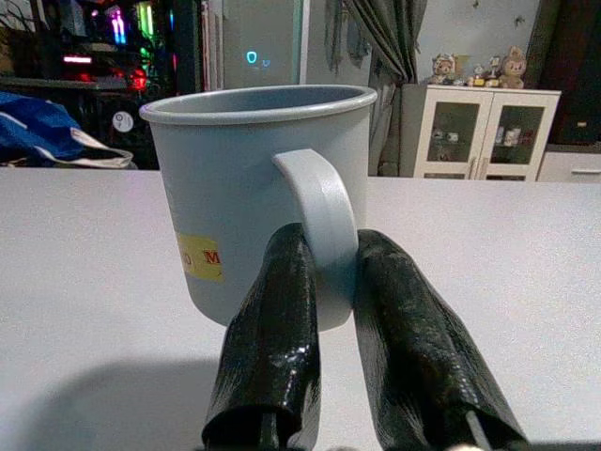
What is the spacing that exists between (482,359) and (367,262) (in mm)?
28

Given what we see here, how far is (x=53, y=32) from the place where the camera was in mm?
1027

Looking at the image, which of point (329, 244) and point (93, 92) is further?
point (93, 92)

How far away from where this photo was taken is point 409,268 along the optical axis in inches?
2.95

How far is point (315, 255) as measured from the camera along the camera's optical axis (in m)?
0.086

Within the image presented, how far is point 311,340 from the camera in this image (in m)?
0.060

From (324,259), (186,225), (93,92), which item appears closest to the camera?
(324,259)

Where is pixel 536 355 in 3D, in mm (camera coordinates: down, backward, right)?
(82, -226, 142)

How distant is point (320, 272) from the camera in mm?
87

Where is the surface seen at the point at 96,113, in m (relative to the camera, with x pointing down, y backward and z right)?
(-0.249, -0.887, -0.477)

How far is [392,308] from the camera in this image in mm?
65

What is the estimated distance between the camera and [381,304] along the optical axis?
0.068m

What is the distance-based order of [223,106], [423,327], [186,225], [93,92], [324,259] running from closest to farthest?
[423,327], [324,259], [186,225], [223,106], [93,92]

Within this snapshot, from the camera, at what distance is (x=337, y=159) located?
12.6 centimetres

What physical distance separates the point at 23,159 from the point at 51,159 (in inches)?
1.86

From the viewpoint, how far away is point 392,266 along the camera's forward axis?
0.247 ft

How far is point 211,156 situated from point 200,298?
0.065 m

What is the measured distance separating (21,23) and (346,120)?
127.5 cm

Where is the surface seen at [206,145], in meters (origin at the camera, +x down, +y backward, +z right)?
(-0.023, -0.117, -0.029)

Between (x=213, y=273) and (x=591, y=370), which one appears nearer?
(x=213, y=273)

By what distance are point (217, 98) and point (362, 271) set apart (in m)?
0.143

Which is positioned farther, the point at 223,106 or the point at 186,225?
the point at 223,106
